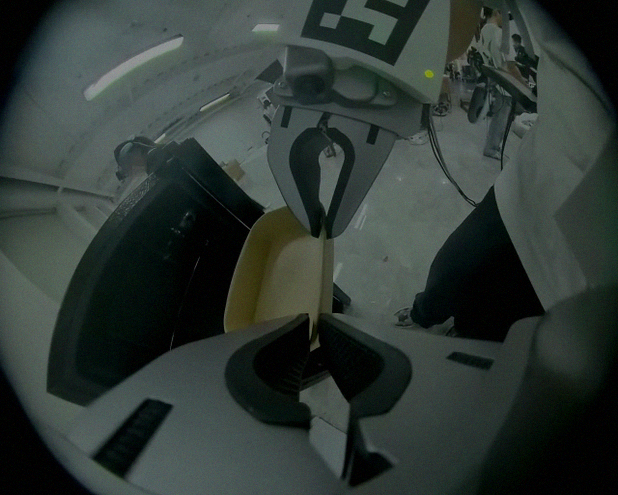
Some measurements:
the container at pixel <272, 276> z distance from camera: 21 centimeters
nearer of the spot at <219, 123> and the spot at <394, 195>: the spot at <394, 195>
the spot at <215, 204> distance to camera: 27 centimeters
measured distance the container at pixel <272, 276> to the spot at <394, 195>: 151 centimeters
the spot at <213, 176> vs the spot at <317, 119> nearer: the spot at <317, 119>
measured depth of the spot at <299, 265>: 19 centimeters
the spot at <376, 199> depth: 138 centimeters
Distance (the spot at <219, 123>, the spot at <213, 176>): 562 centimeters
